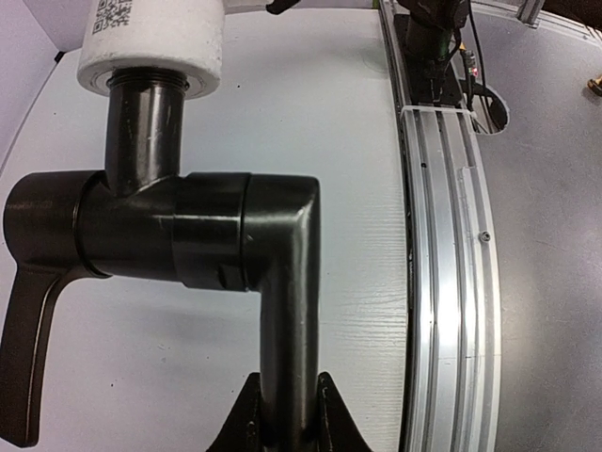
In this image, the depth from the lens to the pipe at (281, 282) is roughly 6 cm.
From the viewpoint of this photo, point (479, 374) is 25 cm away.
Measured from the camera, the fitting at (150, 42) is 5 cm away.
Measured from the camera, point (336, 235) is 33 cm away.
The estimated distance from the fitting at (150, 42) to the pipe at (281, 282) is 6 cm.
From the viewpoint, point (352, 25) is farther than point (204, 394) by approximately 18 cm.
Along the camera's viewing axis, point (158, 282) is 33 cm out.
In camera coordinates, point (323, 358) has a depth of 28 cm.
